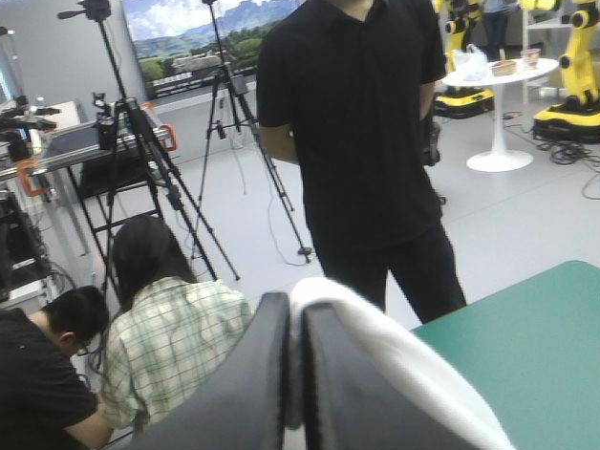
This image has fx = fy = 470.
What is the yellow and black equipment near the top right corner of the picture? It is a robotic arm mounted on a base.
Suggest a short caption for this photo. People working in a robotics lab
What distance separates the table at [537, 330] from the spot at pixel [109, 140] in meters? 2.14 m
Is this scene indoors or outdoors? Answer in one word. Indoors
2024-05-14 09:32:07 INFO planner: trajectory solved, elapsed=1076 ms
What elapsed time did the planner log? The planner logged an elapsed time of 1076 ms.
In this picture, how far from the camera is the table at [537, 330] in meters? 0.91 m
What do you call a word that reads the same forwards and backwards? A word that reads the same in both directions is called a palindrome.
